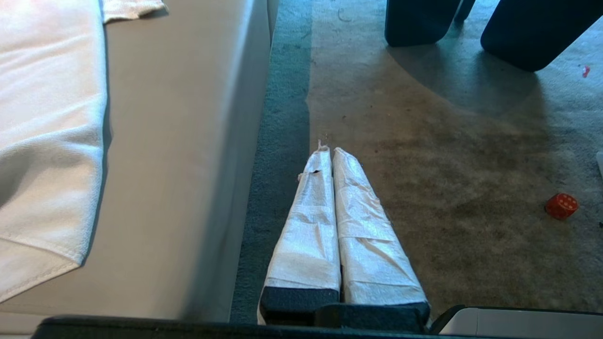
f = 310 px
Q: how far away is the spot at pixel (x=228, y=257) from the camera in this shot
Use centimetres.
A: The camera is separated from the spot at pixel (x=228, y=257) by 41.9 centimetres.
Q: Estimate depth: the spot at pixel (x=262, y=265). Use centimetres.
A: The picture puts the spot at pixel (x=262, y=265) at a depth of 72.6 centimetres.
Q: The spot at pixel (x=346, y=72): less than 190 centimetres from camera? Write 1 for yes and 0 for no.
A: 1
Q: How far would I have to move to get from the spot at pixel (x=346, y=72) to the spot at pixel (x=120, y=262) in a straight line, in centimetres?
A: The 3D distance between the spot at pixel (x=346, y=72) and the spot at pixel (x=120, y=262) comes to 98.8 centimetres.
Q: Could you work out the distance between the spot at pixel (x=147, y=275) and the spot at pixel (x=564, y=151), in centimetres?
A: Taking depth into account, the spot at pixel (x=147, y=275) and the spot at pixel (x=564, y=151) are 113.5 centimetres apart.
